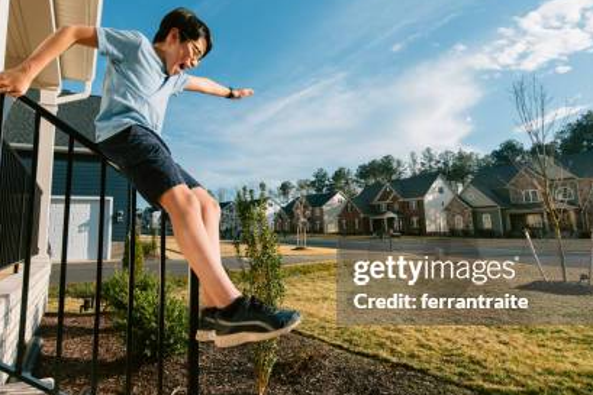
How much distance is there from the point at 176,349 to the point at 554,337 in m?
4.39

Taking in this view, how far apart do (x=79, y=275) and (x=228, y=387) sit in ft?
31.6

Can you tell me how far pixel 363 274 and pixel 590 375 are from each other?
731 centimetres

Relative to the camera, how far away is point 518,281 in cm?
978

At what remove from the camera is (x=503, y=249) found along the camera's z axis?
20723mm

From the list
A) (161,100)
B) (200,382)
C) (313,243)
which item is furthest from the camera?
(313,243)

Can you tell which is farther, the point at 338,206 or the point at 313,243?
the point at 338,206

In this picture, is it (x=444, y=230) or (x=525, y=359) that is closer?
(x=525, y=359)

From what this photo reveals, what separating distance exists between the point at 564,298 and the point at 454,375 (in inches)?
205

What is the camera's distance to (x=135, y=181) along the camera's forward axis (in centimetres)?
149

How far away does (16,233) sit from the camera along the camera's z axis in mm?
3658

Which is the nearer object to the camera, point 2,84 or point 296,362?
point 2,84

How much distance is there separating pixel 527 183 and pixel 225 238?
2743cm

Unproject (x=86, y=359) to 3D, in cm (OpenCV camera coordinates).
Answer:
(-198, 152, 376)

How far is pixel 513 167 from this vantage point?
39200 mm

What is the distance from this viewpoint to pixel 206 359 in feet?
13.0

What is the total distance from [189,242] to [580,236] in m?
34.4

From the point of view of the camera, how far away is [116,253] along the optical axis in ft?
56.3

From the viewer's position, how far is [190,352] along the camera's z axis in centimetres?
161

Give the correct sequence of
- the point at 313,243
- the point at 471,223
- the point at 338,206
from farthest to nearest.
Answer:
the point at 338,206
the point at 471,223
the point at 313,243

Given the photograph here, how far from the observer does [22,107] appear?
1460 cm

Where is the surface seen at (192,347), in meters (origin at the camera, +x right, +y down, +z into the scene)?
(-0.42, 0.59, 1.62)

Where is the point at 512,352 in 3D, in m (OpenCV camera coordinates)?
(2.19, 1.59, 4.57)
